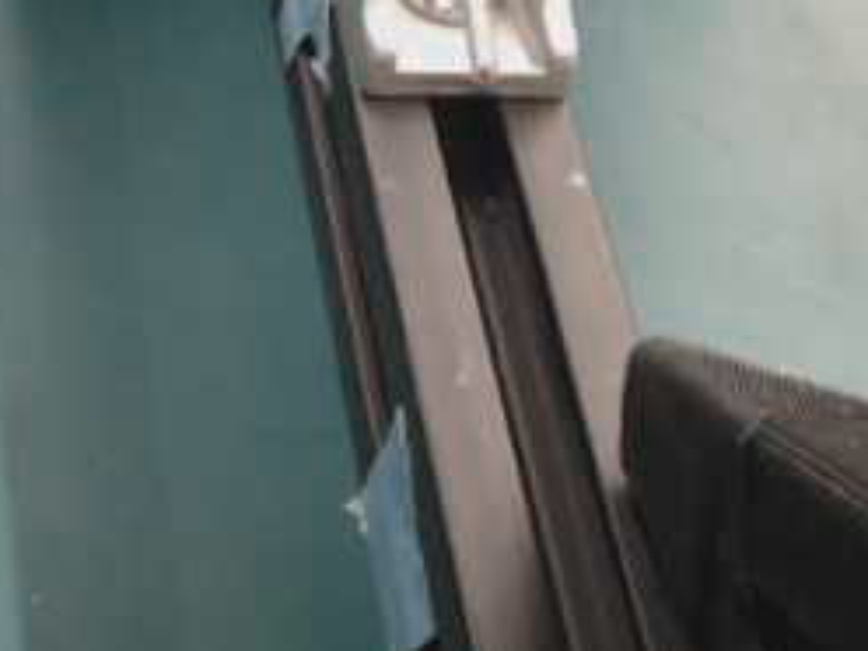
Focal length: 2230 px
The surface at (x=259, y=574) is 0 mm above the work surface.
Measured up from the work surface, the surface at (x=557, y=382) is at 34 mm.
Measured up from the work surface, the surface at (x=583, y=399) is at 37 mm.
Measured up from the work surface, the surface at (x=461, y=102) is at 35 mm.
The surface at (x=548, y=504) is 34 mm above the work surface.
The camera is 167 mm above the work surface.
